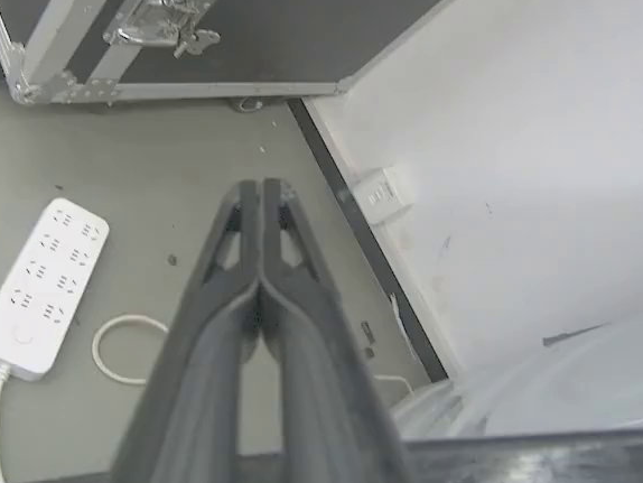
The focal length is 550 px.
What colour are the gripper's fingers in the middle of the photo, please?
Dark grey
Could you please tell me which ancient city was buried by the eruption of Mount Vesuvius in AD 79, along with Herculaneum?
The city of Pompeii was buried along with Herculaneum by that eruption.
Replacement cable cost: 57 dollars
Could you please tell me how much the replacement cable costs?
The replacement cable costs 57 dollars.
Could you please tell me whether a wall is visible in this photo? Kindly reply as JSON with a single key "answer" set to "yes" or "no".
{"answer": "yes"}
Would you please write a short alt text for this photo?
A gripper points down at a grey floor with a power strip, beside a white wall and a dark case with metal edges.
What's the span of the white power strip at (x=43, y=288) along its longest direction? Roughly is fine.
250 mm
